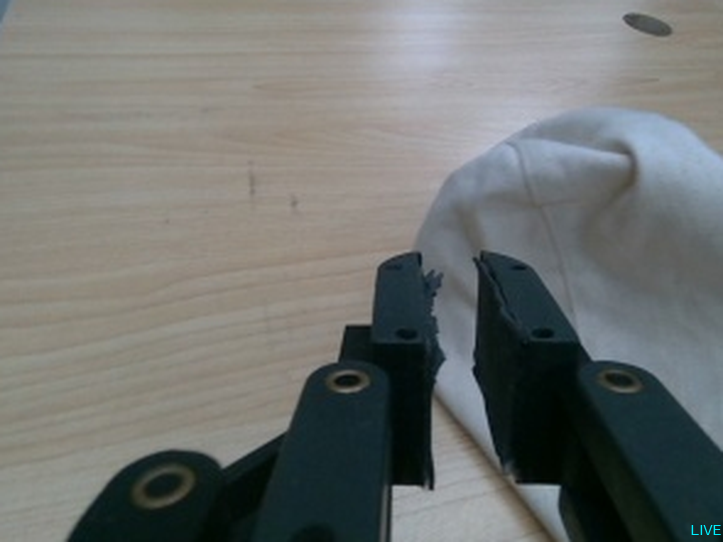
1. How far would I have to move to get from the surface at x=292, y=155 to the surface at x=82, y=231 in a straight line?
About 11.7 centimeters.
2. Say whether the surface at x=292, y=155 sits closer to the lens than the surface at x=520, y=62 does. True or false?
True.
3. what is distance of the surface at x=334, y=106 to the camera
About 35.0 centimeters.
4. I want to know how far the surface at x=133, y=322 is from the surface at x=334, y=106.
About 19.4 centimeters.
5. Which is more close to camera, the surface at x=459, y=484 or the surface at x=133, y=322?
The surface at x=459, y=484.
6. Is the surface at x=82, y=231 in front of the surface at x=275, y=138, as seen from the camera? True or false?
True.
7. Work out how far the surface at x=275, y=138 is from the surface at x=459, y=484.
About 22.1 centimeters.
